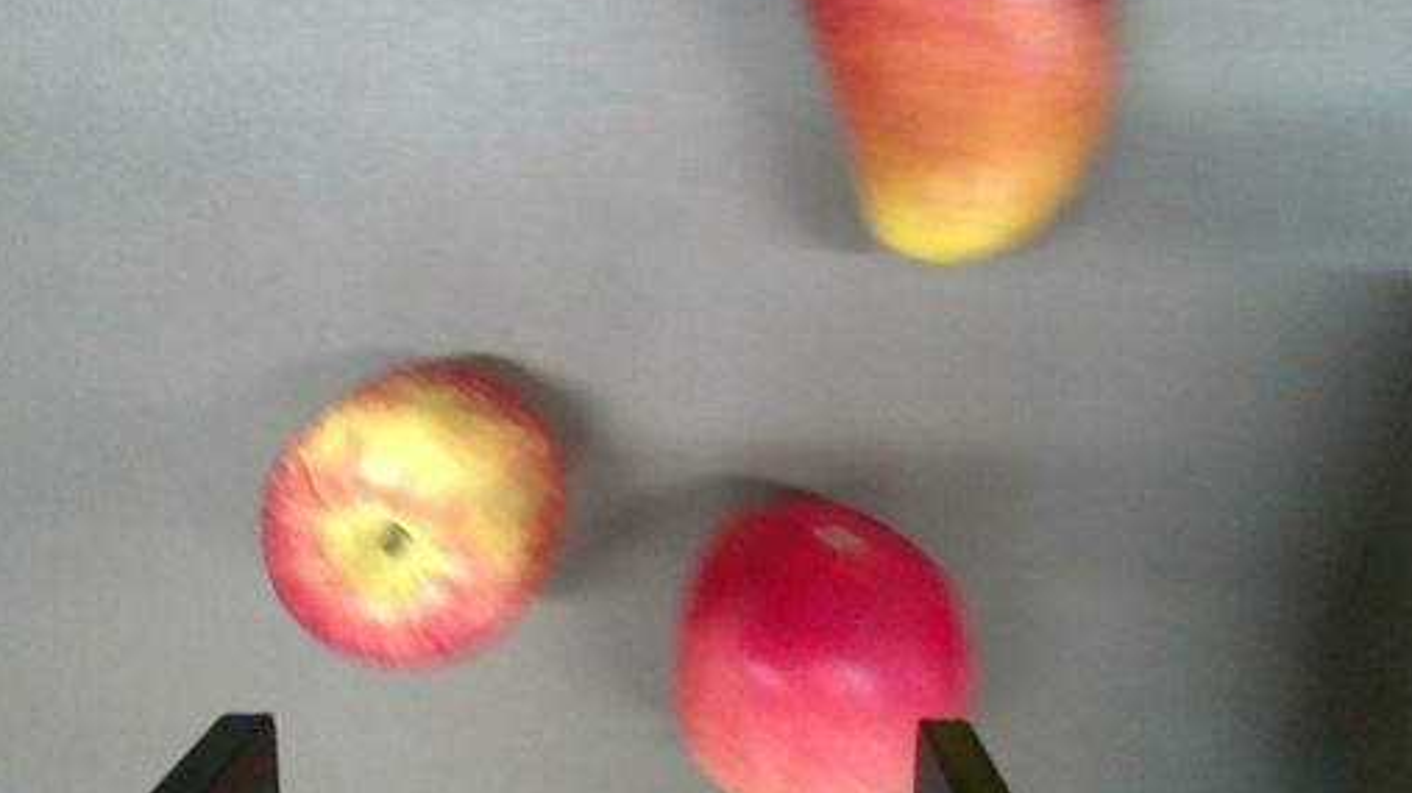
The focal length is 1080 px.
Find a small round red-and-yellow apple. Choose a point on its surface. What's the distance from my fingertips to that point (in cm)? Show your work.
Where the fingertips would meet: pixel (595, 775), depth: about 16.4 cm
Small round red-and-yellow apple: pixel (413, 513), depth: about 25.1 cm
Ahead = object depth - fingertip depth = 25.1 - 16.4 = 8.7 cm
Right of the fingertips: about -4.8 cm
Down from the fingertips: about -2.9 cm
Straight-line distance = sqrt(ahead^2 + right^2 + down^2) = sqrt(8.7^2 + (-4.8)^2 + (-2.9)^2) = 10.4 cm
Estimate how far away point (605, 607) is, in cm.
32.3
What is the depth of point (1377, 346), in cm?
28.1
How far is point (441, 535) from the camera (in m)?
0.252
